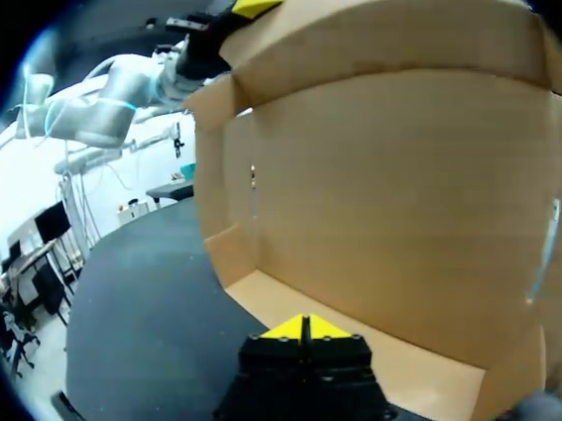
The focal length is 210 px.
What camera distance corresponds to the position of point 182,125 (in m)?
2.062

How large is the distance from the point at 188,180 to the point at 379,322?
1.706 m

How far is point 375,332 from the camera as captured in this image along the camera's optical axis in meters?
0.096

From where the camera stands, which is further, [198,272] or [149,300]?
[198,272]

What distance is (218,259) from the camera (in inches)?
6.39

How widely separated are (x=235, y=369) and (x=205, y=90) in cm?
18.9

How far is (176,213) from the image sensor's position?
477 millimetres

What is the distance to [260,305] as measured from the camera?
137 mm

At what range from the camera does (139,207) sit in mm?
2148

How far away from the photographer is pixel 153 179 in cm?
230.7

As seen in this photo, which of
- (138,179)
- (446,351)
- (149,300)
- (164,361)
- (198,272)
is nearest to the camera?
(446,351)

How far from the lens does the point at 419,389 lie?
0.049 meters

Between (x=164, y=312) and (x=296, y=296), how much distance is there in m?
0.111

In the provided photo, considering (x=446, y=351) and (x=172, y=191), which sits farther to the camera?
(x=172, y=191)

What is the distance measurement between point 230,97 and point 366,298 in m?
0.171

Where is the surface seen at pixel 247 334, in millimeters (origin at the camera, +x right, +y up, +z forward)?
(-23, -76, 112)

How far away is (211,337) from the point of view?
11.1cm

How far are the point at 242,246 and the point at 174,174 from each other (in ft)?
5.821

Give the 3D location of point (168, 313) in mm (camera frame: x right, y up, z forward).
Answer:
(-94, -79, 135)

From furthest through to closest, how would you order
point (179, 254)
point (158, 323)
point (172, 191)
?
point (172, 191) > point (179, 254) > point (158, 323)

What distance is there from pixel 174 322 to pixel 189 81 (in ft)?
0.961

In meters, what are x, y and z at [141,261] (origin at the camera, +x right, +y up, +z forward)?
(-0.199, -0.062, 0.238)

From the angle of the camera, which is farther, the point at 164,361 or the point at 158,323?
the point at 158,323
